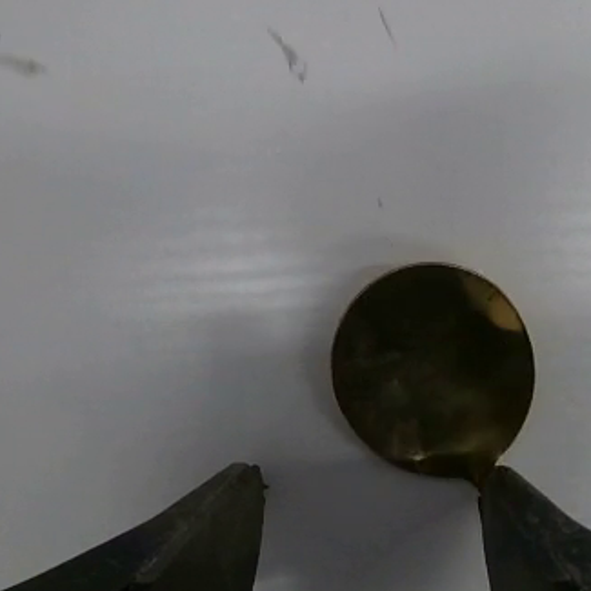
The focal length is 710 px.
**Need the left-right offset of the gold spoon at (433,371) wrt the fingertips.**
1.3 centimetres right

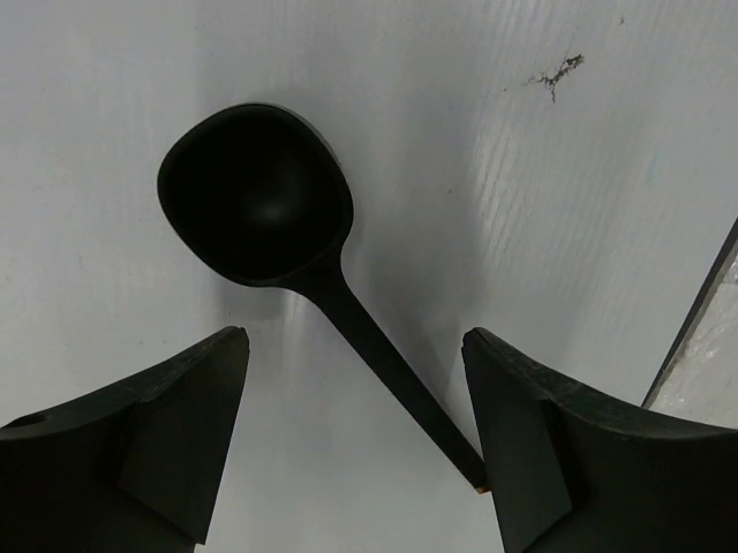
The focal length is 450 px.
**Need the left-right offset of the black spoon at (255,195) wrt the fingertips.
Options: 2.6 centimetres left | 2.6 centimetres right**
2.6 centimetres left

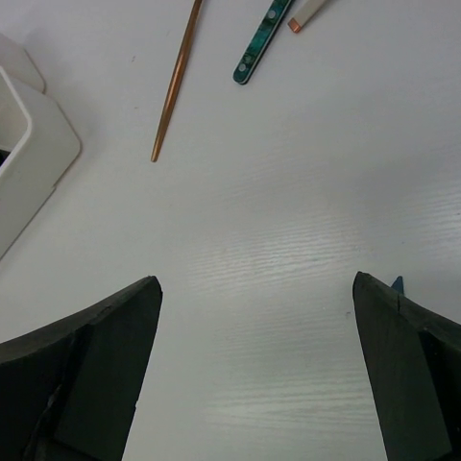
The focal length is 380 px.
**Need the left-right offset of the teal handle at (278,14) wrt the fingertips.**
1.3 centimetres right

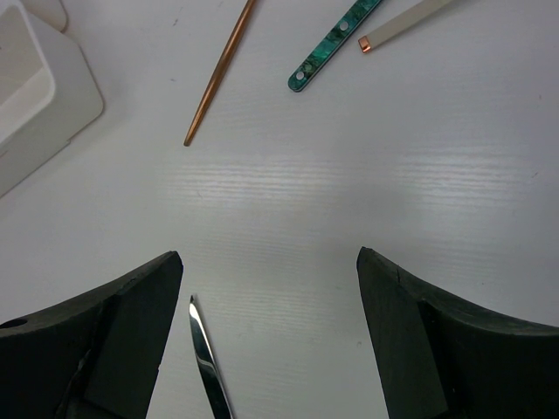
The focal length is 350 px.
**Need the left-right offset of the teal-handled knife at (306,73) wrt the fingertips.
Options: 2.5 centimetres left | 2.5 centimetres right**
2.5 centimetres right

